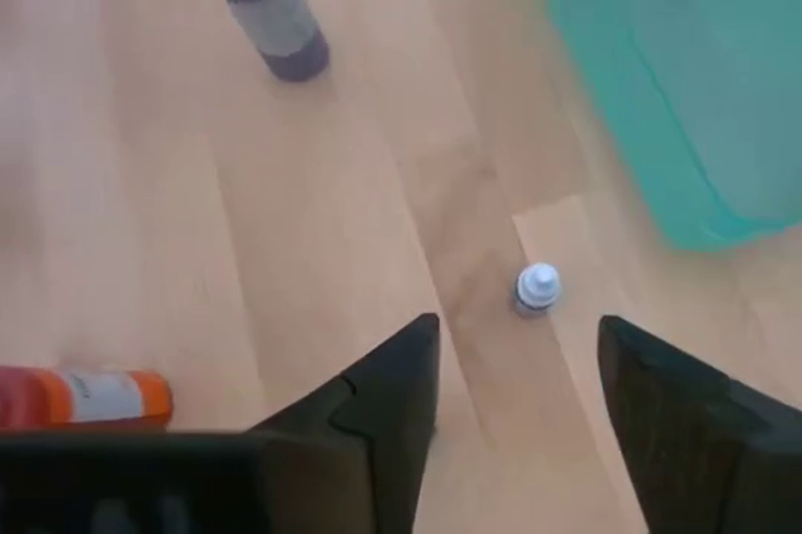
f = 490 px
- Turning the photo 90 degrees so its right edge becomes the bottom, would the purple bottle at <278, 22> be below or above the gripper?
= above
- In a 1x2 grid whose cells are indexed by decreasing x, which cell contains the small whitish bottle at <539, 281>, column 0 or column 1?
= column 0
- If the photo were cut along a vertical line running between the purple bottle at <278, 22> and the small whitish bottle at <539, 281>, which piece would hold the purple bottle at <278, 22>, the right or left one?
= left
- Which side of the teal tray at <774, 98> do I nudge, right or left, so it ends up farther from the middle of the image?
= left
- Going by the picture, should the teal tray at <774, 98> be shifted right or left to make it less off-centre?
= left
